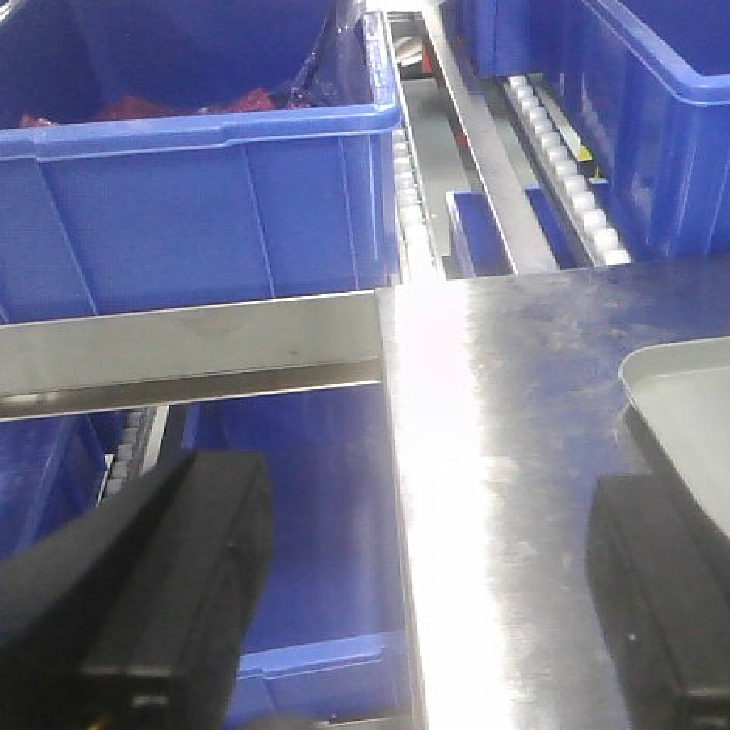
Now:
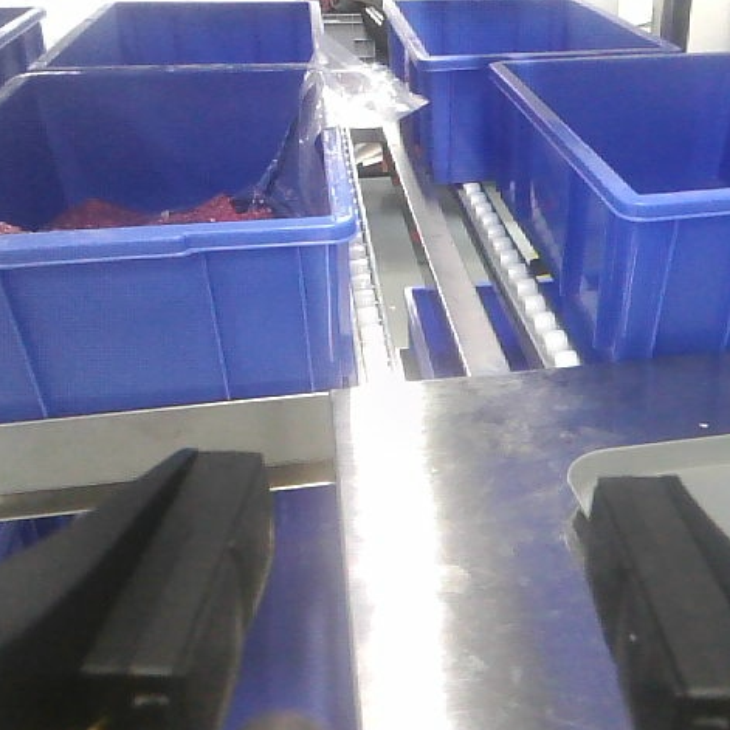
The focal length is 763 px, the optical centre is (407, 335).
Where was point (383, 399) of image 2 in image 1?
[428, 296]
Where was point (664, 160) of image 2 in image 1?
[726, 47]
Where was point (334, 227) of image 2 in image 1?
[376, 115]
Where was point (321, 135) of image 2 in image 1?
[361, 21]
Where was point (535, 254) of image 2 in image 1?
[586, 153]
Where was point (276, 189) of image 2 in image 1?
[315, 83]
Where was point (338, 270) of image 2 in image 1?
[381, 163]
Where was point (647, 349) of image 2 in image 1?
[703, 245]
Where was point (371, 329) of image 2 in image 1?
[414, 229]
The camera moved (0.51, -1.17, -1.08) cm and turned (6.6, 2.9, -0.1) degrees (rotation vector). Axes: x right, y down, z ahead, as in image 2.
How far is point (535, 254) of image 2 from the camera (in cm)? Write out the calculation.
Same point in image 1: (586, 153)
Lens distortion: small
Without the rotation = (586, 153) rotated by (-6.6, -2.9, 0.1) degrees = (543, 245)
Disparity in y = 245 - 254 = -9 px, too small to triangulate
Estimated depth ~ 88.7 cm
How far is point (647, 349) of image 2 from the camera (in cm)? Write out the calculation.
Same point in image 1: (703, 245)
Lens distortion: small
Without the rotation = (703, 245) rotated by (-6.6, -2.9, 0.1) degrees = (658, 335)
Disparity in y = 335 - 349 = -14 px
Pixels from centre = 335 - 335 = 0 px
Depth = (focal length * move down - pixels from centre * move ahead) / disparity = (763 * (-1.17) - 0 * (-1.08)) / (-14) = (-892.71 - 0) / (-14) = -892.71 / (-14) = 63.8 cm
